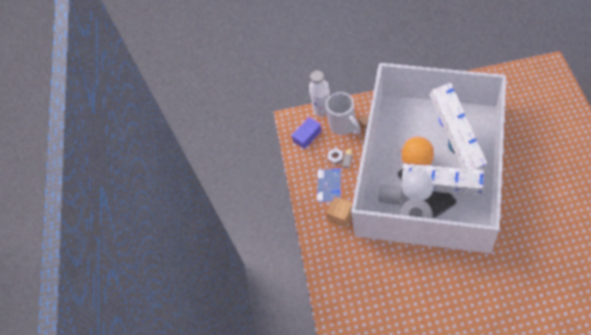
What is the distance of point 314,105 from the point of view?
4.965 ft

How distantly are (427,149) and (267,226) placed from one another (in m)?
1.16

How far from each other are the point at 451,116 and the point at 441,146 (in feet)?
0.45

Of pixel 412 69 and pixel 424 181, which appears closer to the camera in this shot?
pixel 424 181

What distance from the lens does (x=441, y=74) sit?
142.9cm

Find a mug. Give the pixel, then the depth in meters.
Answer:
[344, 120], 1.458 meters

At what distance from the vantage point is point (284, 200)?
245.8 centimetres

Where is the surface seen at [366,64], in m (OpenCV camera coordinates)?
(0.323, -0.466, 2.757)

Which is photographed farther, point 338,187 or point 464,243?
point 338,187

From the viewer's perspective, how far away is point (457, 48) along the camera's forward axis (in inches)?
107.70

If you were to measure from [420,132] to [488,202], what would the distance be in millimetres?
245

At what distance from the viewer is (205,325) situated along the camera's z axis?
148.6 cm

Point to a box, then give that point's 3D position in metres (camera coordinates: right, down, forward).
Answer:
[457,127], at (0.356, -0.087, 1.322)

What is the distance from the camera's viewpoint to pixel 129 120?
4.023 ft

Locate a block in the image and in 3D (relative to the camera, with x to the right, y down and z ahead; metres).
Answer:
[306,133], at (0.027, -0.081, 1.488)

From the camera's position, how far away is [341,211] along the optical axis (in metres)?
1.35

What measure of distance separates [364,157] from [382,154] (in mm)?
146

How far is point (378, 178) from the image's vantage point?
142.9 cm

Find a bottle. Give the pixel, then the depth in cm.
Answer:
[318, 93], 146.5 cm

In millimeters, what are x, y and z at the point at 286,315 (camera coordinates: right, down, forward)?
(-27, 522, 2219)
